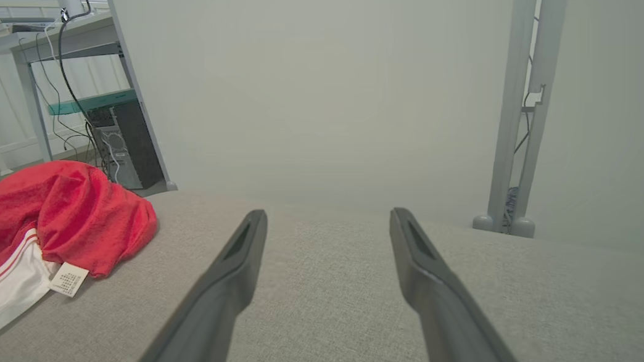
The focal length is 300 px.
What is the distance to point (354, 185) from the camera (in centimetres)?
73.3

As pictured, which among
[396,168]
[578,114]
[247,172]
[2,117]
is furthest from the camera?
[2,117]

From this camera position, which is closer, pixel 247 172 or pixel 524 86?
pixel 524 86

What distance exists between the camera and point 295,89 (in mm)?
696

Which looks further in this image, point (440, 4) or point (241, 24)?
point (241, 24)

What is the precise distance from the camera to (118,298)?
30.5cm

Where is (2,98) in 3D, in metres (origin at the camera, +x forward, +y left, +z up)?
(2.103, 2.331, 0.594)

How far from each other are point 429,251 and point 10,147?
3.244 m

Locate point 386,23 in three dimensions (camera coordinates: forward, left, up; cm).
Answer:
(56.4, -12.1, 29.9)

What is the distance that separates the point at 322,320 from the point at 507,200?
532 mm

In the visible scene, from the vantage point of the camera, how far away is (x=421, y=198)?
675 millimetres

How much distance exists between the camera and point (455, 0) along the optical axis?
1.658 feet

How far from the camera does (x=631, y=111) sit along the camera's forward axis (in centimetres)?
46.2

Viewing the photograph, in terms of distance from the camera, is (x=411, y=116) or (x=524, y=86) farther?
(x=411, y=116)

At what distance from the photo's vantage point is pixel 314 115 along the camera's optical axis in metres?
0.703

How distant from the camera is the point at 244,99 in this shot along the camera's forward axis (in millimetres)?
765

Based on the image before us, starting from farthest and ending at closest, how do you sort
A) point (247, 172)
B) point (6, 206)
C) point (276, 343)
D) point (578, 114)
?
1. point (247, 172)
2. point (578, 114)
3. point (6, 206)
4. point (276, 343)

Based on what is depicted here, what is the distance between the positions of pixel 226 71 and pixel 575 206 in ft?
2.644

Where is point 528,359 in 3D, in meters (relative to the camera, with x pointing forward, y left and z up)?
(0.206, -0.138, -0.120)

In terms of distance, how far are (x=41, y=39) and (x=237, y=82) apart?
813 mm

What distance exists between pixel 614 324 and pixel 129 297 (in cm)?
41.9

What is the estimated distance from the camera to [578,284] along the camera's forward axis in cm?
27.0

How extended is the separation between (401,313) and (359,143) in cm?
47.1
